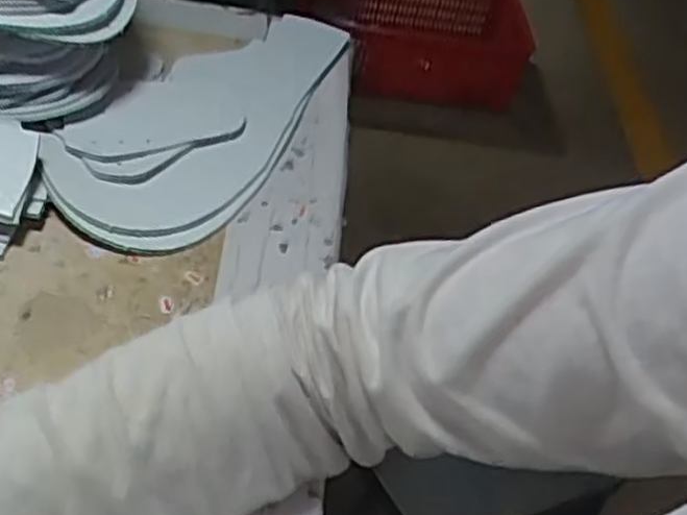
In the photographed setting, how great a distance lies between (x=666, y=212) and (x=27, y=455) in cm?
21.6

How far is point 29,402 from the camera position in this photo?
285 mm

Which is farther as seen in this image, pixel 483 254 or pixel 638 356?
pixel 483 254

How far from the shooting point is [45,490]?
0.270 metres

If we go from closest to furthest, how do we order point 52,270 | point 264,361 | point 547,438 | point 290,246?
1. point 547,438
2. point 264,361
3. point 52,270
4. point 290,246

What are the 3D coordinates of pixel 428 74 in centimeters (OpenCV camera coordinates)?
(19.3, -42.9, 198.9)

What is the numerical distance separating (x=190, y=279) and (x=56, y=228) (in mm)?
82

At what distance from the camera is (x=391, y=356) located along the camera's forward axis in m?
0.302

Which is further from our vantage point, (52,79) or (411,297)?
(52,79)

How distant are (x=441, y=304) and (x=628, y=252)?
0.063 meters

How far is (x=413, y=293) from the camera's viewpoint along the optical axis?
30.3 cm

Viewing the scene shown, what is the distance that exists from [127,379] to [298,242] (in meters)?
0.185

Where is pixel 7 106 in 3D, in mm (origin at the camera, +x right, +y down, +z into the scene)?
(-199, -90, 463)

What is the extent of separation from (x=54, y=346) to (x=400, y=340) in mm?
182

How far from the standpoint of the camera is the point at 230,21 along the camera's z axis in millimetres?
654

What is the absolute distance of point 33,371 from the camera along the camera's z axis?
375 millimetres

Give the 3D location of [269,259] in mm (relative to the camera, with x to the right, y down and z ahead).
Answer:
(-42, 1, 459)

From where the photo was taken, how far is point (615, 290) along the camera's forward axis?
25.9 centimetres

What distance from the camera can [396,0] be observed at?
6.850 ft

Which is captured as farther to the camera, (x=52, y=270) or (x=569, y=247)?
(x=52, y=270)

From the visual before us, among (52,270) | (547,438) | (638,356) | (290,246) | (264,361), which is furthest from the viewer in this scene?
(290,246)

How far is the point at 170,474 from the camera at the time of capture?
298 mm

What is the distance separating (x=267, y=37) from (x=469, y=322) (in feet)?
1.320
